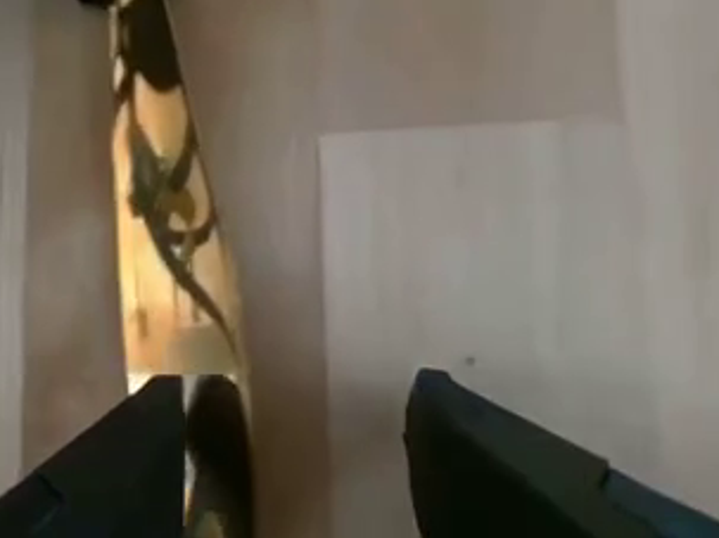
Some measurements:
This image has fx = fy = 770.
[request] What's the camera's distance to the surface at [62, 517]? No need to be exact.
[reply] Its depth is about 0.06 m.
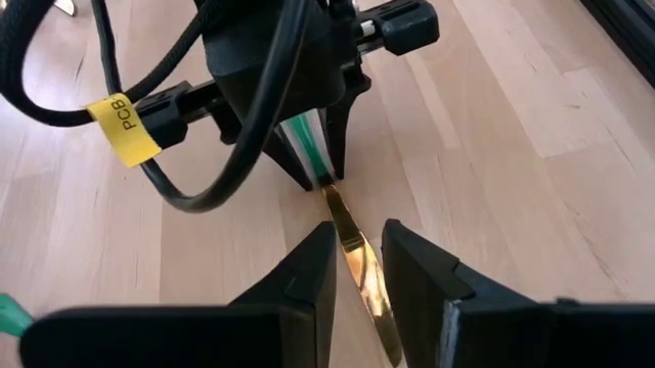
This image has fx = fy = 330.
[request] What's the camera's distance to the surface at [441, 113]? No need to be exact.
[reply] Its depth is about 0.26 m.
